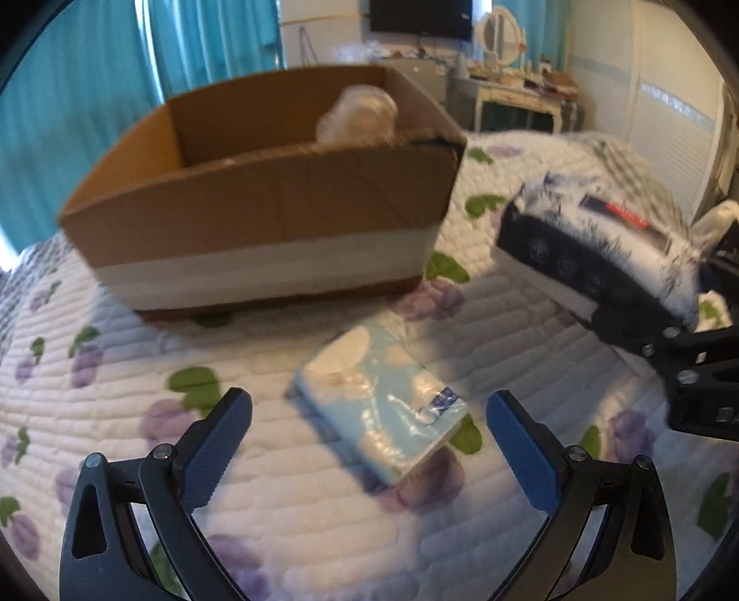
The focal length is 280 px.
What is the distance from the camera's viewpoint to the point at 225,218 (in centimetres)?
10.6

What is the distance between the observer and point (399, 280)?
6.81 inches

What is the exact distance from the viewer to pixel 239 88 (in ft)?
0.591

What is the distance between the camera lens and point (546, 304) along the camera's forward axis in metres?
0.176

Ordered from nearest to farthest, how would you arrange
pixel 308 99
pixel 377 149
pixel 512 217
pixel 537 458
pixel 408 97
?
1. pixel 537 458
2. pixel 377 149
3. pixel 512 217
4. pixel 408 97
5. pixel 308 99

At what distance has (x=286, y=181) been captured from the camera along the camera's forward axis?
9.9 centimetres

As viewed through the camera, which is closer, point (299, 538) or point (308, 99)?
point (299, 538)

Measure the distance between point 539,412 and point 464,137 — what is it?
14.6 cm

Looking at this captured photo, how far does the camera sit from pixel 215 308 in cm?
16.3

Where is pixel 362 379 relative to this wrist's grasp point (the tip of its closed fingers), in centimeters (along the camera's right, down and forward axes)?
(-0.2, -0.3, 0.0)

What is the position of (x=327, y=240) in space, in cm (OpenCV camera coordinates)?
(-1.8, -3.3, 13.0)

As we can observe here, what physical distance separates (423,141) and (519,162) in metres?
0.227

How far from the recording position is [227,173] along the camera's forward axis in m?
0.089

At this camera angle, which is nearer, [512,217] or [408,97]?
[512,217]

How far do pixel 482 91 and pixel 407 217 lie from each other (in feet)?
5.968

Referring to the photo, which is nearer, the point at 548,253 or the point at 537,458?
the point at 537,458

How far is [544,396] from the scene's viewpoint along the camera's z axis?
137mm

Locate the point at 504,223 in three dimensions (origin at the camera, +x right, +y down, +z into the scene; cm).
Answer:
(6.8, -4.3, 12.6)

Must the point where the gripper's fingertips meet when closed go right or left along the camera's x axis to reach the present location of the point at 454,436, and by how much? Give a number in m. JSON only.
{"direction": "right", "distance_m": 0.045}

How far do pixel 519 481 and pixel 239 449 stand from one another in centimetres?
12.6

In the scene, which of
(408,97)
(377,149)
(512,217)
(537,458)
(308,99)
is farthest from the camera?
(308,99)

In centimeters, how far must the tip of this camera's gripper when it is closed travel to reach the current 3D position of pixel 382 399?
1.1

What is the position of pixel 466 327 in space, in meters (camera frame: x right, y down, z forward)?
(0.062, 0.010, 0.170)

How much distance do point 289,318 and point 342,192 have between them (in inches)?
3.60

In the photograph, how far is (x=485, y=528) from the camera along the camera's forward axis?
0.097m

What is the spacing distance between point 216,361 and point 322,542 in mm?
117

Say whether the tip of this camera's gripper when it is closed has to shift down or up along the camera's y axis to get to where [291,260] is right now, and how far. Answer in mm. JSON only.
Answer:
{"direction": "up", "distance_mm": 59}
